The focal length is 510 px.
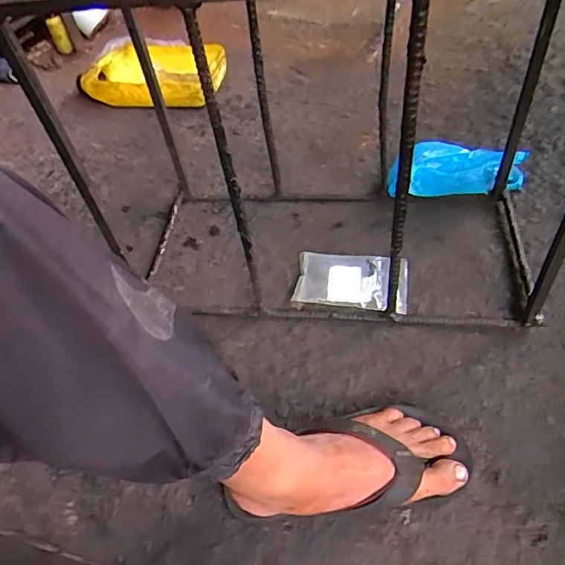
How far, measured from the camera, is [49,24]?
1.222 meters

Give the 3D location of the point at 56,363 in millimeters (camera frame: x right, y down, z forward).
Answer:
(-112, 40, 256)

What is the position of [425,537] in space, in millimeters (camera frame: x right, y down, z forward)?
(141, 252, 509)

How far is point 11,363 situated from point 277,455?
268 millimetres

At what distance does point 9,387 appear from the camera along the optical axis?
246 mm

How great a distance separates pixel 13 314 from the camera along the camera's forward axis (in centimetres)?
23.5

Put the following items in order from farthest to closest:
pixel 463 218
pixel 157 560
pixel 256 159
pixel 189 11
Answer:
pixel 256 159
pixel 463 218
pixel 157 560
pixel 189 11

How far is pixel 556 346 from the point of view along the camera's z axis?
0.632 meters

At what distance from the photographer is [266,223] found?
83.2 cm

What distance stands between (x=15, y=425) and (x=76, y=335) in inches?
2.37

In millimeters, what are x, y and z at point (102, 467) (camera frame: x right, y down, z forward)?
(-116, 119, 333)

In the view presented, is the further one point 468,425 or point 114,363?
point 468,425

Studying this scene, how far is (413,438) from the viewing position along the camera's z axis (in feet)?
1.767

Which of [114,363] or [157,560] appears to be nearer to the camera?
[114,363]

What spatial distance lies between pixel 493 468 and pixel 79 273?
479 mm

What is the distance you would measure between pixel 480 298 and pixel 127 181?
63.5 cm

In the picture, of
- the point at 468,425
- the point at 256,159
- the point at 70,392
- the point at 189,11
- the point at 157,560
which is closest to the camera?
the point at 70,392

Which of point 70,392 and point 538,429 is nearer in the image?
point 70,392

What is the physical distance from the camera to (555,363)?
24.30 inches

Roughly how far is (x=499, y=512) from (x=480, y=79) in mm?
900

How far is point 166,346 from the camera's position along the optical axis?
0.302m

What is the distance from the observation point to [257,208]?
2.793ft

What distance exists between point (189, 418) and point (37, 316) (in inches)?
5.21
